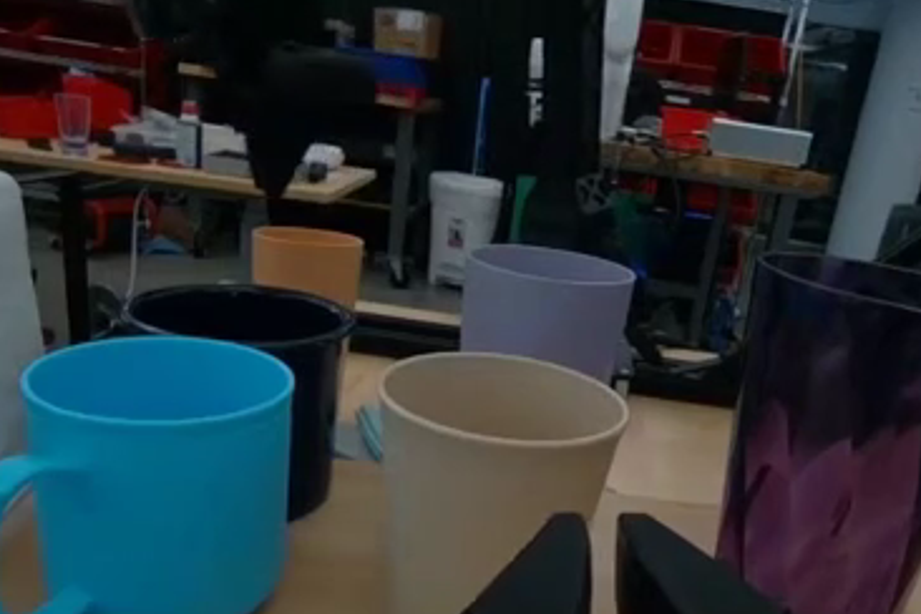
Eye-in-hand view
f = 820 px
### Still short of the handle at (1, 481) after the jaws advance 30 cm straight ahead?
No

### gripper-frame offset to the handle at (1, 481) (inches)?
In gripper coordinates, the offset from the fingertips to the handle at (1, 481) is 6.5 in to the left, 1.6 in down and 4.4 in forward.

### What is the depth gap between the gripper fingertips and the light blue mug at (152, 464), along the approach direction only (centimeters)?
13.5 cm along the approach axis.

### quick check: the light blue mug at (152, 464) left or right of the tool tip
Should be left.

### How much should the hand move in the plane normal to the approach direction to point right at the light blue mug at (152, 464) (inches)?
It's 5.2 in to the left and 1.7 in down.

